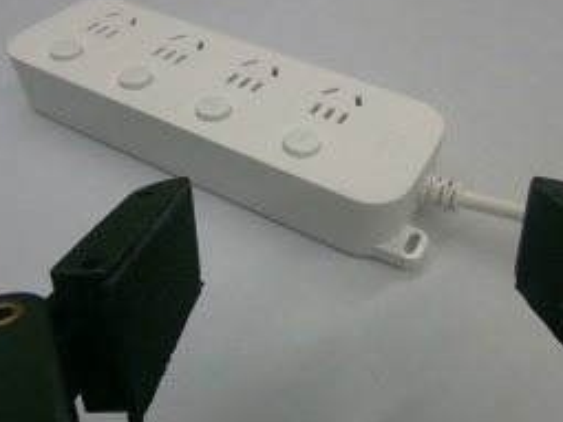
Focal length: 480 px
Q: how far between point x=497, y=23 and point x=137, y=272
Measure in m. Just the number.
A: 0.315
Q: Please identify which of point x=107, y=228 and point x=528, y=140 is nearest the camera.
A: point x=107, y=228
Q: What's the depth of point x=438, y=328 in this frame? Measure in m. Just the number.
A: 0.167
